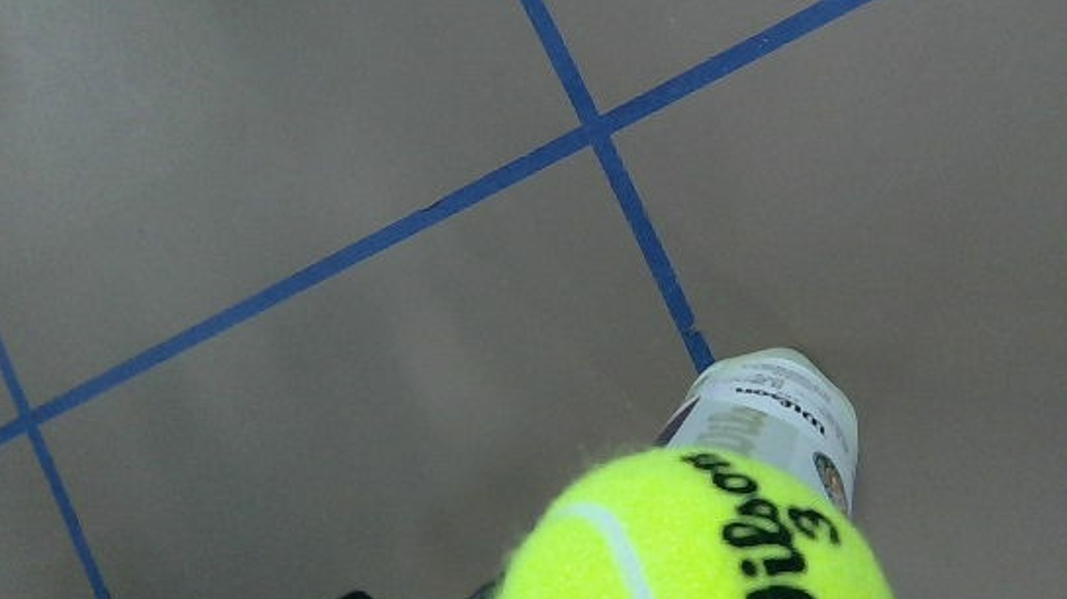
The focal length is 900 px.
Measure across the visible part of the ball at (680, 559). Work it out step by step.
Actual size ≈ 5.6 cm
Opposite edges: (511, 559), (874, 559)
Apparent size = 874 - 511 = 363 px
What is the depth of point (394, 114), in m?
0.454
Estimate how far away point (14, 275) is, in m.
0.535
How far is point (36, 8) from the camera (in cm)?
51.3
